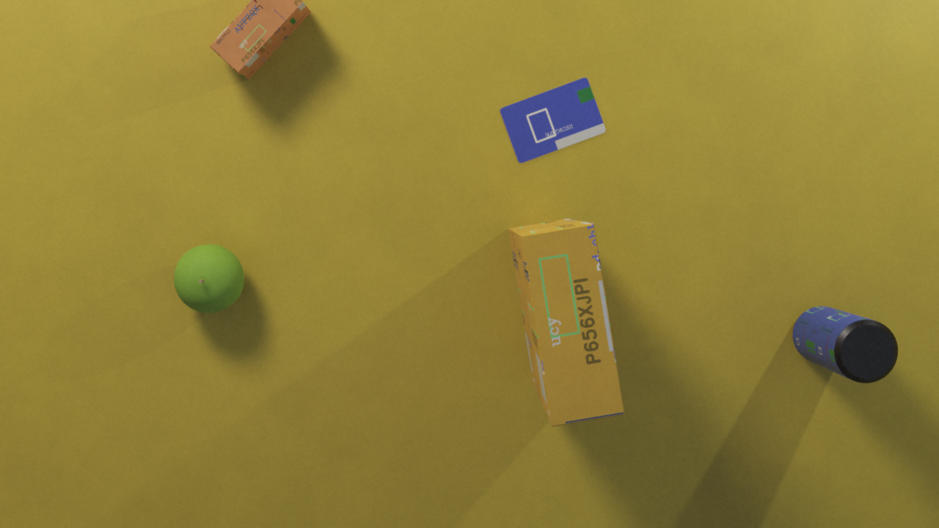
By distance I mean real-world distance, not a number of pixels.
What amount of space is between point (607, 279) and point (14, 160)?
557 mm

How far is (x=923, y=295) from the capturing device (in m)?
1.15

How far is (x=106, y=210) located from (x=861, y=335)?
26.68 inches

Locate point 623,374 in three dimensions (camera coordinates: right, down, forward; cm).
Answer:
(14.3, 10.3, 114.5)

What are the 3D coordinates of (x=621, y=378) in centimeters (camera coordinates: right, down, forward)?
(14.2, 10.7, 114.5)

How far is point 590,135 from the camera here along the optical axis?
3.714ft

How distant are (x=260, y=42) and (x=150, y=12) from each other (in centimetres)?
12.7

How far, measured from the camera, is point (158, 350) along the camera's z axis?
1.14 meters

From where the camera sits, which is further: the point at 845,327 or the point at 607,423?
the point at 607,423

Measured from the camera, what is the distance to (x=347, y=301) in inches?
44.81

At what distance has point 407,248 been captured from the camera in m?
1.14

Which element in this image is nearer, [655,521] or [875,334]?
[875,334]

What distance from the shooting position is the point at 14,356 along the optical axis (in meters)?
1.14

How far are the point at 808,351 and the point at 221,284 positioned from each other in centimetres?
52.6

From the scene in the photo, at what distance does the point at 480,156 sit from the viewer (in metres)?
1.13

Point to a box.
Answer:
[566,320]

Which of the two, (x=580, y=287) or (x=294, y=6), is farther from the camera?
(x=294, y=6)

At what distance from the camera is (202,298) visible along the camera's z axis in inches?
42.61

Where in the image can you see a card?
(552, 120)
